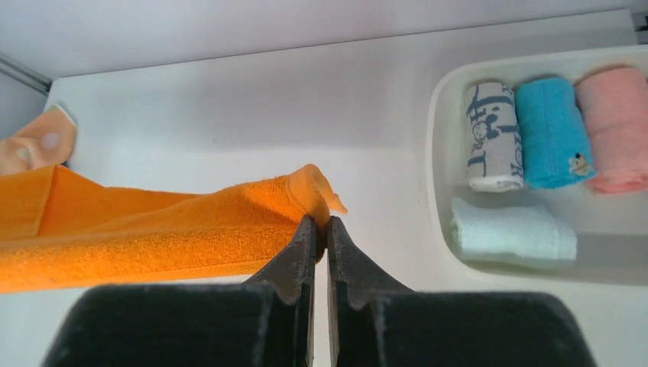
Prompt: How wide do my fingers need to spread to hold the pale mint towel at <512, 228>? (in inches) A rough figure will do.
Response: I'd estimate 3 in.

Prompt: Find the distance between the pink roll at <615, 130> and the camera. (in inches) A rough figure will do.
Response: 15 in, roughly.

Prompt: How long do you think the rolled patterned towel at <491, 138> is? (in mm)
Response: Around 141 mm, longest side.

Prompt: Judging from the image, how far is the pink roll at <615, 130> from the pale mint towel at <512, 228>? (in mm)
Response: ~163 mm

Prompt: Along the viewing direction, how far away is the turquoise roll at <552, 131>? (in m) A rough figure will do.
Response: Its depth is about 0.39 m.

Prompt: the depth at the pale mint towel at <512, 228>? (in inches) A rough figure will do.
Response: Looks like 15 in.

